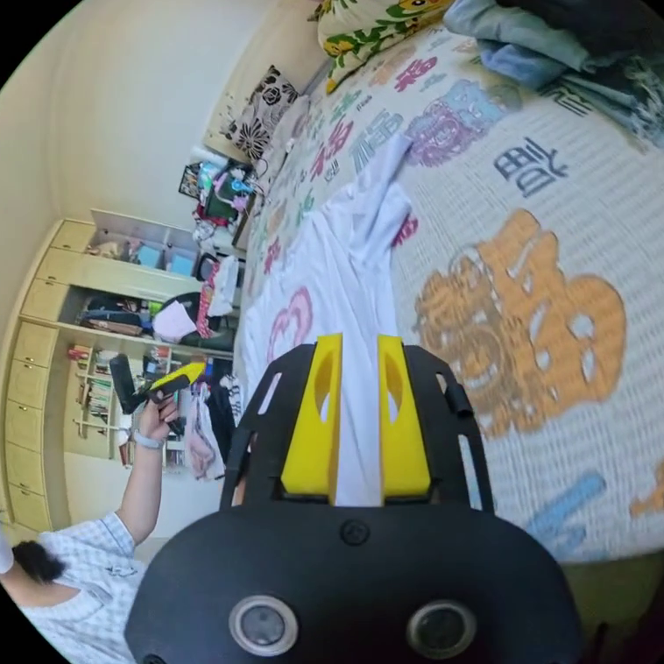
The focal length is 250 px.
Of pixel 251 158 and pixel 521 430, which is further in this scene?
pixel 251 158

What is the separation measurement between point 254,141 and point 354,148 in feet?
4.848

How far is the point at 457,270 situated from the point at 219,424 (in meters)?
0.939

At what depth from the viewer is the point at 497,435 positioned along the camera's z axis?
0.166 metres

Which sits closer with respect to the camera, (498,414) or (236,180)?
(498,414)

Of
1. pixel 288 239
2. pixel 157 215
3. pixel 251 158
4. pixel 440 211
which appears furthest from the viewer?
pixel 157 215

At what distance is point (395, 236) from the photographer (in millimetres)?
324

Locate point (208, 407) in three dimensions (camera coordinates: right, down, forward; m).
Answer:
(-0.482, 0.282, 0.867)

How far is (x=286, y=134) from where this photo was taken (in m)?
1.195

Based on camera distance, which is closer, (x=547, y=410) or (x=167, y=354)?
(x=547, y=410)

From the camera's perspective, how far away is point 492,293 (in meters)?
0.195

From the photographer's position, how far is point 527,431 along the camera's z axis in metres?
0.145

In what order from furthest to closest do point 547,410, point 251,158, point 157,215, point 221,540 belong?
point 157,215 > point 251,158 > point 547,410 > point 221,540

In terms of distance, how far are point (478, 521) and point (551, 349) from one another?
175 mm

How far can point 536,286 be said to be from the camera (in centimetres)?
16.1

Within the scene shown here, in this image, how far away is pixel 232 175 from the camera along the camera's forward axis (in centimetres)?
176.7

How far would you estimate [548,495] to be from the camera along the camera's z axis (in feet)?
0.373

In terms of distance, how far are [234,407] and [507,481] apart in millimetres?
948

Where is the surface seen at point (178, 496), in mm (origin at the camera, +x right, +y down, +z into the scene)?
(-1997, 1993, 2369)

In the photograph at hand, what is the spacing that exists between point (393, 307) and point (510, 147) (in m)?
0.246

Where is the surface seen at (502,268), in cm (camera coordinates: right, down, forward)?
(15.5, -6.1, 18.9)

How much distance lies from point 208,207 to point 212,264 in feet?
1.810

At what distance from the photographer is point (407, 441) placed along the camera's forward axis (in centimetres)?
6.7
